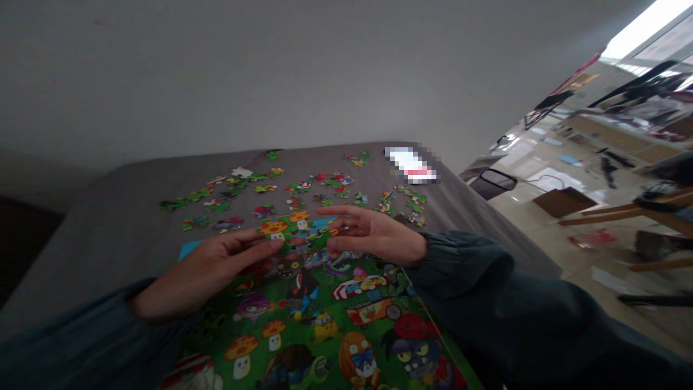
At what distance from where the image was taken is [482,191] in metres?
1.245

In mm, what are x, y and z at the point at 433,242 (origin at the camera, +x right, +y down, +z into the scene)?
(88, 67, 185)

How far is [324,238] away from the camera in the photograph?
199 millimetres

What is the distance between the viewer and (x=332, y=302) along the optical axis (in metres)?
0.215

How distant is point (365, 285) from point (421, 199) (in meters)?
0.235

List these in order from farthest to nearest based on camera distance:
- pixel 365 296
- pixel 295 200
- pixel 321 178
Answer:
pixel 321 178 → pixel 295 200 → pixel 365 296

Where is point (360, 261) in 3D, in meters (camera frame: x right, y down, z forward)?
(0.012, 0.128, 0.253)

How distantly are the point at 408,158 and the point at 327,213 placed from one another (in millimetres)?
310

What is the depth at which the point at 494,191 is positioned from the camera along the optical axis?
1191 millimetres

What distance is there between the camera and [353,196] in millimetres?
346

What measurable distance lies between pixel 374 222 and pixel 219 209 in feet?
0.847

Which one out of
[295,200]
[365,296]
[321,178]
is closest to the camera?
[365,296]

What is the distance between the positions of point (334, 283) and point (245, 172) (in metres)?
0.306

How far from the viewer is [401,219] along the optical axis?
321mm

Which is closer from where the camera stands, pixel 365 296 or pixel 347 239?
pixel 347 239

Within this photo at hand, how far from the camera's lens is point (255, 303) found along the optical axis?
20.4 cm

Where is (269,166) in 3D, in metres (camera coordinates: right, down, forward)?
(-0.177, -0.083, 0.372)

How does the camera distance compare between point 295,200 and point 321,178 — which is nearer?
point 295,200

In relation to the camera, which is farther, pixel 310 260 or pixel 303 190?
pixel 303 190

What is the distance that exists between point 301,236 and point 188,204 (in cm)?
22.6

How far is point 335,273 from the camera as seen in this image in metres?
0.238

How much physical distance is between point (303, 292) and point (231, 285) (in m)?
0.090

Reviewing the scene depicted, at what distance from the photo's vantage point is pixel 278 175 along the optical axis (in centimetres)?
35.9
